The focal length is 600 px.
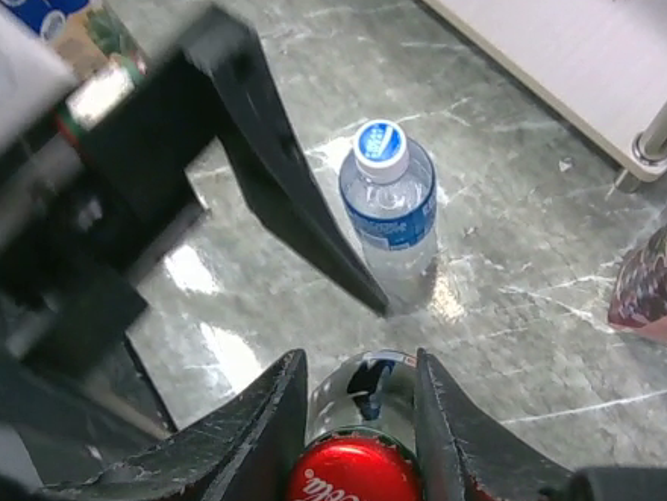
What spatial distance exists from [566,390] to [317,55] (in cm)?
39.3

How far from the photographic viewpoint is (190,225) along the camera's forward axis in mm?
253

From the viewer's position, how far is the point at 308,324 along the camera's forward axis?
529mm

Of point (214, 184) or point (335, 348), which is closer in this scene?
point (335, 348)

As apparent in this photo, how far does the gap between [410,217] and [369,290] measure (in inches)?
6.02

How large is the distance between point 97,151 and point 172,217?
0.063 meters

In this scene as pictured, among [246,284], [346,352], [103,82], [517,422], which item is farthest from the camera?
[246,284]

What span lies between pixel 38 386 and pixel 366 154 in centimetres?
21.2

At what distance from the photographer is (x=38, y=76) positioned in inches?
6.12

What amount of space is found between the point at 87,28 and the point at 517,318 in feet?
1.304

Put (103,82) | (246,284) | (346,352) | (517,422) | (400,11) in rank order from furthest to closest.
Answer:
(400,11)
(246,284)
(346,352)
(517,422)
(103,82)

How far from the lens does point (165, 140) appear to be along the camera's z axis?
199 mm

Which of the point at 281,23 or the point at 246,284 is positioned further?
the point at 281,23

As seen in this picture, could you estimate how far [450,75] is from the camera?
0.573m

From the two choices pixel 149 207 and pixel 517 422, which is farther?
pixel 517 422

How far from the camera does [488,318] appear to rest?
19.84 inches

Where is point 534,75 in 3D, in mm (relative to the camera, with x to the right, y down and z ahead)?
(166, -144, 489)

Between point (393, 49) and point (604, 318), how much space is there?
0.322m

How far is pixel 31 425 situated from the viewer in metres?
0.181

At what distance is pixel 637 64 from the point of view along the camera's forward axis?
0.476 metres

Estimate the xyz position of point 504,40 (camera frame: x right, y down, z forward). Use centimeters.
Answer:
(14.4, -17.6, 50.2)

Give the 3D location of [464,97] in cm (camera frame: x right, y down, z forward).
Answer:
(12.4, -14.3, 56.4)

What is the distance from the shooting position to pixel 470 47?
57.8 centimetres
